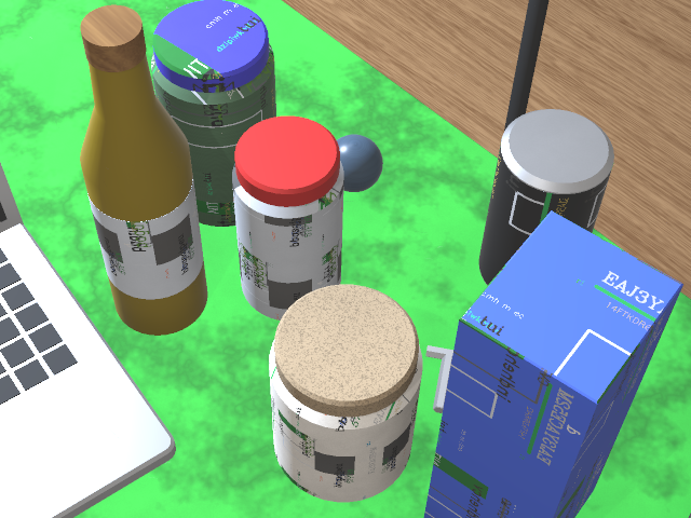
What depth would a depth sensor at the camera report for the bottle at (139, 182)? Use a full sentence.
Along the camera's viewing axis, the bottle at (139, 182) is 62.0 cm out.
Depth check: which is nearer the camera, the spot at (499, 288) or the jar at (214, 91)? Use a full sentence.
Depth-wise, of the spot at (499, 288) and the jar at (214, 91), the nearer is the spot at (499, 288).
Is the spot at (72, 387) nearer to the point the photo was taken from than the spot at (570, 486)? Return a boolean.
False
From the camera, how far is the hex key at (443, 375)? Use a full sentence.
The camera sees the hex key at (443, 375) at a depth of 71.2 cm.
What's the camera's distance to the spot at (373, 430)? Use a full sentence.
The spot at (373, 430) appears at a camera distance of 59.8 cm.
